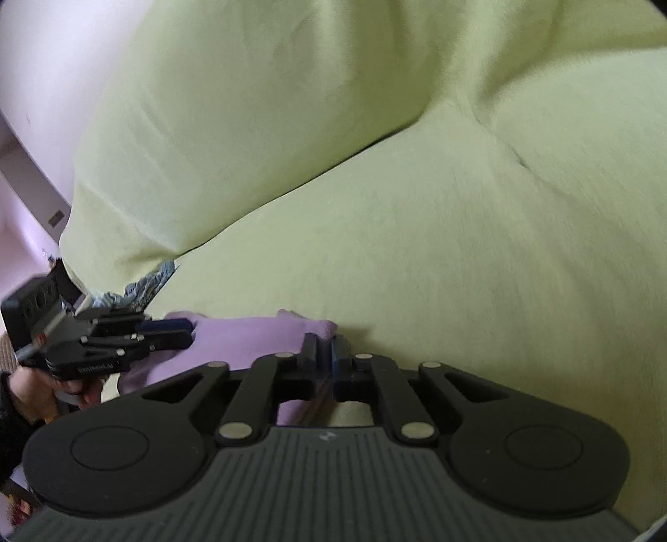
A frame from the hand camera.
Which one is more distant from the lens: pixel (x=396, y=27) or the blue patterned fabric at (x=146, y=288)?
The blue patterned fabric at (x=146, y=288)

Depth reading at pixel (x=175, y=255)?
67.3 cm

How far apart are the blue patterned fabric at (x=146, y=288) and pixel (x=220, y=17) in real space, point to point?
48.5 cm

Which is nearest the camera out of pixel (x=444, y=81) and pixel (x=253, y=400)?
Pixel (x=253, y=400)

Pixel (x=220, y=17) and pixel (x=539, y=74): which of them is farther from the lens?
Pixel (x=220, y=17)

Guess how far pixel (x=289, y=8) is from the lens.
25.1 cm

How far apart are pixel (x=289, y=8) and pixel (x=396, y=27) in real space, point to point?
11.9 cm

